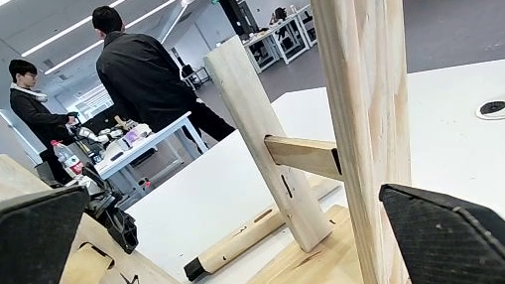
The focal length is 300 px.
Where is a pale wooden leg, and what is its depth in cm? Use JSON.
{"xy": [357, 2], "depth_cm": 12.6}
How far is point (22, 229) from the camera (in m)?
0.068
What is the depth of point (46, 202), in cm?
7.7
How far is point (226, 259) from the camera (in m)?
0.397
